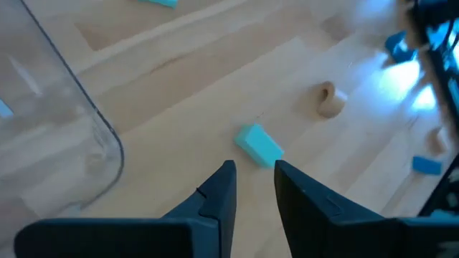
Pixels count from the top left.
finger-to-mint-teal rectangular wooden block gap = 20.7 cm
